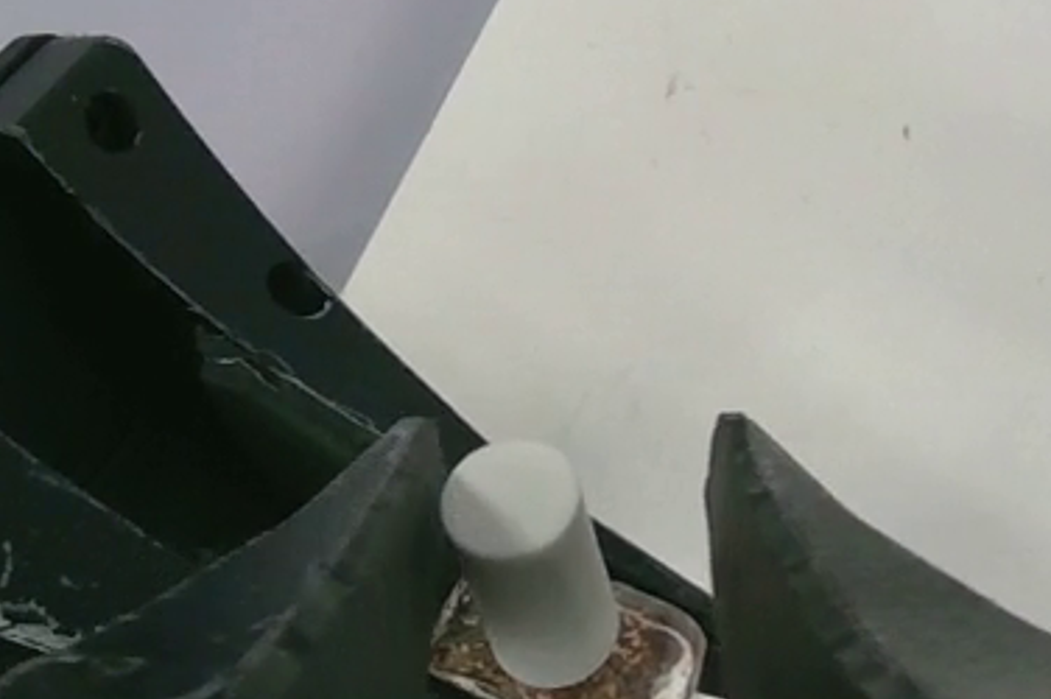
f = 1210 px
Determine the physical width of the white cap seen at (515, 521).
around 14 mm

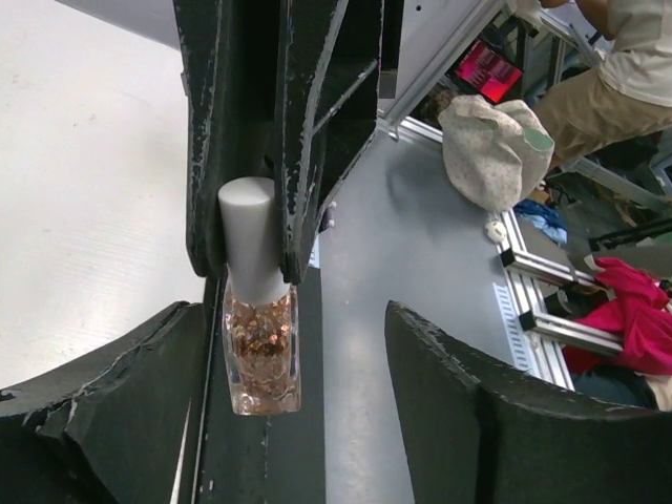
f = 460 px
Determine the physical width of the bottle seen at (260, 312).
around 20 mm

